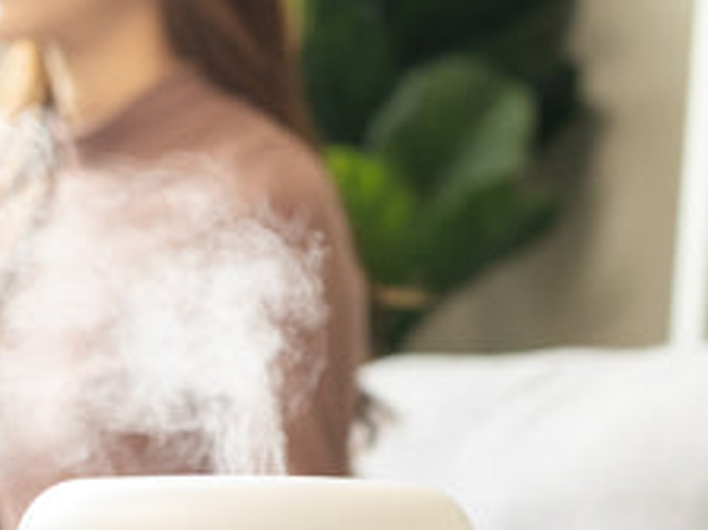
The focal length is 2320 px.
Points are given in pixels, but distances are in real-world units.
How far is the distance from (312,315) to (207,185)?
12cm

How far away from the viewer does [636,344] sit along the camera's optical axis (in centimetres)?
332

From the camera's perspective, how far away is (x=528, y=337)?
3.49 m

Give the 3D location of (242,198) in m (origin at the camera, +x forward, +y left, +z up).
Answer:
(1.69, 0.08, 0.05)

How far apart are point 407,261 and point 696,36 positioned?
46 centimetres

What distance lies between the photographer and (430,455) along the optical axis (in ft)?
6.75

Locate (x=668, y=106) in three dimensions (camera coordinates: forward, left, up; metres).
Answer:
(3.30, -0.44, 0.22)

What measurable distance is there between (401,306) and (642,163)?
1.45ft

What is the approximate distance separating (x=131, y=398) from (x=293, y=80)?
0.38 m

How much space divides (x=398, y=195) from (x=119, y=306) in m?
1.35

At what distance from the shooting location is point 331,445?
1.65 meters

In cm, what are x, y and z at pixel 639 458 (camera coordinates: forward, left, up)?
(178, -22, -15)

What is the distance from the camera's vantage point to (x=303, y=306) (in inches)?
67.0

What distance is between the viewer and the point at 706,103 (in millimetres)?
2858

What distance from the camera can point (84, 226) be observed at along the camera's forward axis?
1.75 metres

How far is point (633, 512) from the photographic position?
175 centimetres

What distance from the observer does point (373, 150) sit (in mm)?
3161

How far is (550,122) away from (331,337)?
175 centimetres

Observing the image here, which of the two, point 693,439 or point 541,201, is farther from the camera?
point 541,201
